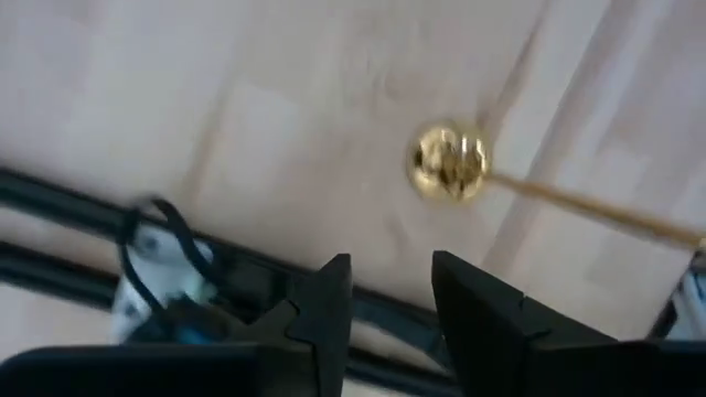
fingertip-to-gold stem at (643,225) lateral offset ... Right: 24.5 cm.
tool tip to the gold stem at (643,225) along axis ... 19.3 cm.
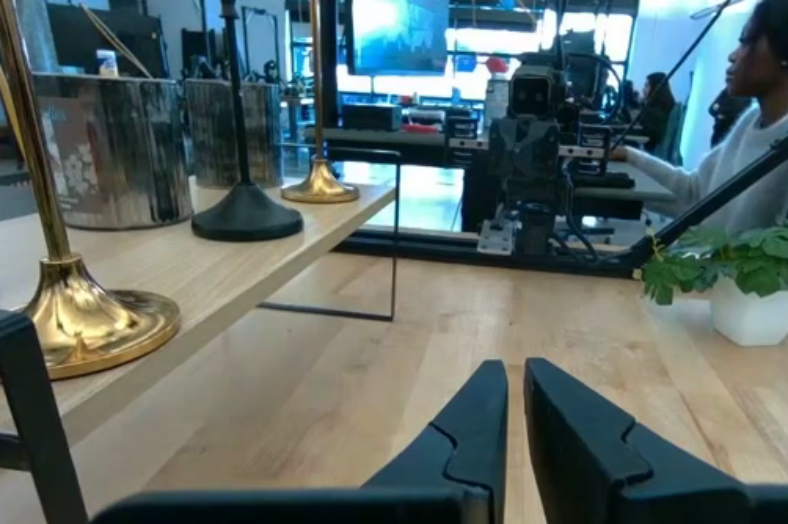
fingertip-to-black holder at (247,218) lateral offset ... Left: 14.3 cm.
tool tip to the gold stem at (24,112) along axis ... 6.8 cm.
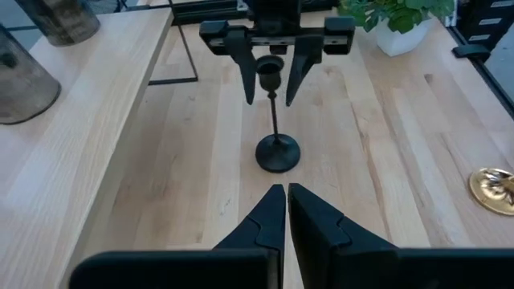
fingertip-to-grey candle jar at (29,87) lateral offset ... Left: 25.7 cm.
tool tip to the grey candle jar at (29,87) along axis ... 18.4 cm.
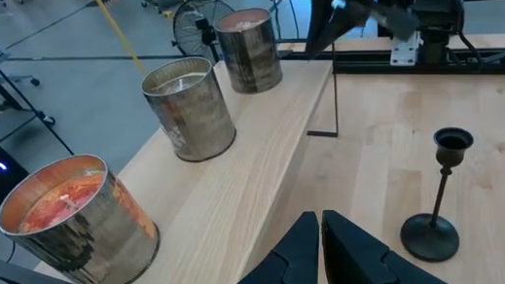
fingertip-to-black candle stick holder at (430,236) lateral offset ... Right: 16.8 cm.
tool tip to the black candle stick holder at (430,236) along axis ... 24.0 cm.
